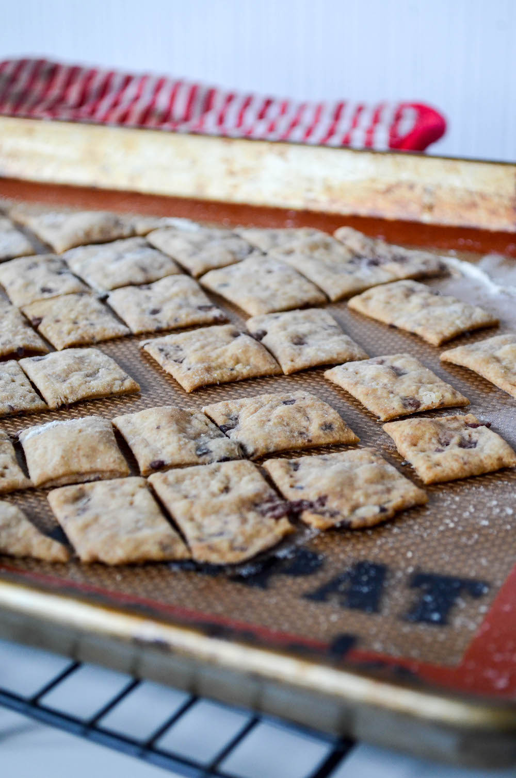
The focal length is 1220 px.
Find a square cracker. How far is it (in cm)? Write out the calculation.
Pixel: (344, 489)
Endpoints: (271, 477), (427, 498)
Apparent size = sqrt((427 - 271)**2 + (498 - 477)**2) = 157 px
Physical size ~ 4.6 cm
Depth = focal length * physical size / apparent size = 1220 * 4.6 / 157 = 35.7 cm
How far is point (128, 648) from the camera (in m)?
0.284
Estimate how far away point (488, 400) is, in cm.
41.2
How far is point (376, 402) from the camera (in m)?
0.401
